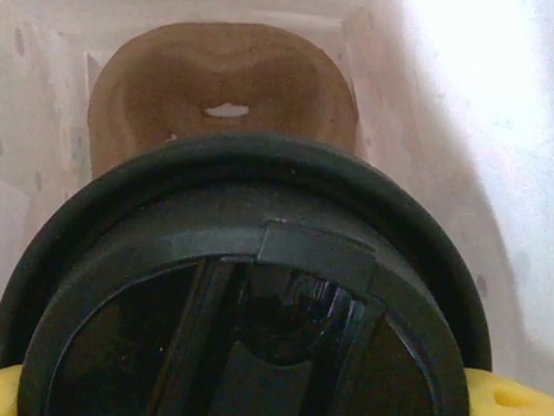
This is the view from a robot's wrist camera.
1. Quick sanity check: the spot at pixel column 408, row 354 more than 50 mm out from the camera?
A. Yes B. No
A
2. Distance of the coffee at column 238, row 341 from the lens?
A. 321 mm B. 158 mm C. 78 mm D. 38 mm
C
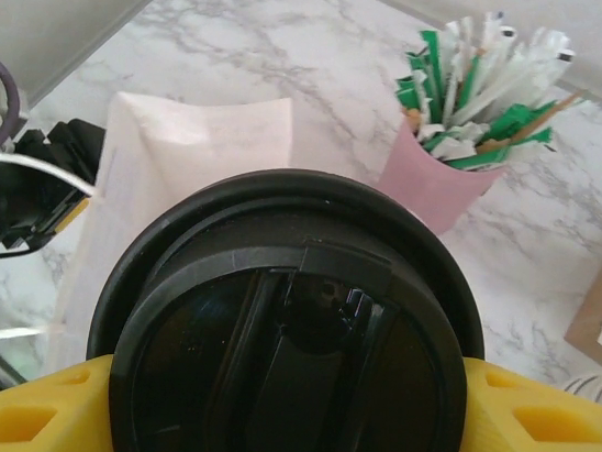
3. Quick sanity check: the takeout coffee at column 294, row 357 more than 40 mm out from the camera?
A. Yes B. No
A
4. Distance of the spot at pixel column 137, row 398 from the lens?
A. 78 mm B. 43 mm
A
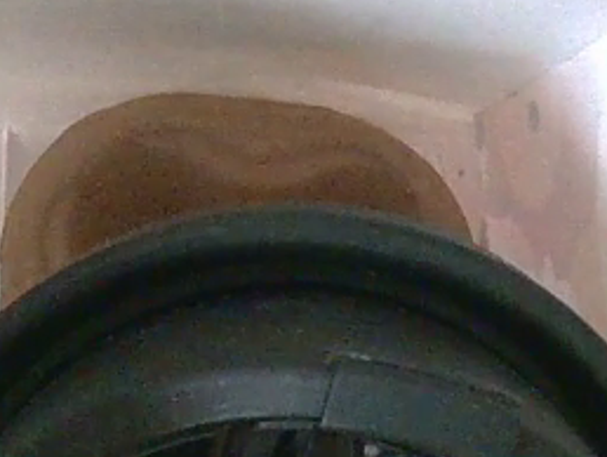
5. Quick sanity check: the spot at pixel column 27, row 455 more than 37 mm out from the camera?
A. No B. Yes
B
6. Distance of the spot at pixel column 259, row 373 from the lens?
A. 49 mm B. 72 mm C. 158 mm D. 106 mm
B
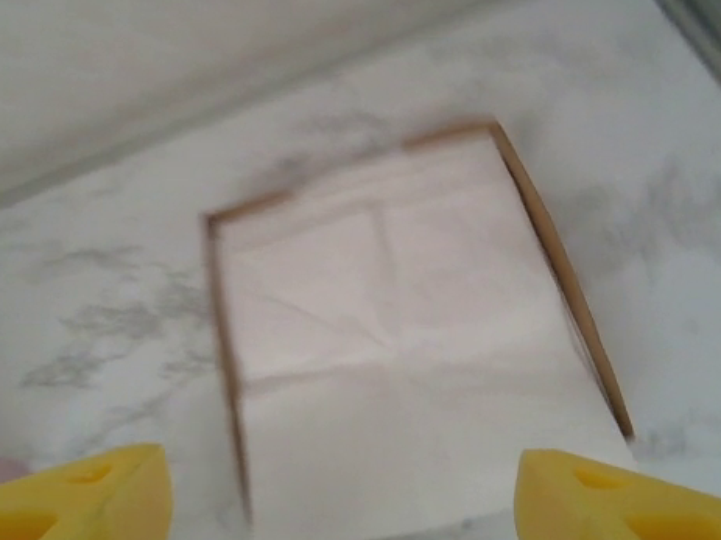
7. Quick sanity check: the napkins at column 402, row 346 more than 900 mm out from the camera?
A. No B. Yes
A
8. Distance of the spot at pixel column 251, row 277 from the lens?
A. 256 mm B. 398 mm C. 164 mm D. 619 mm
B
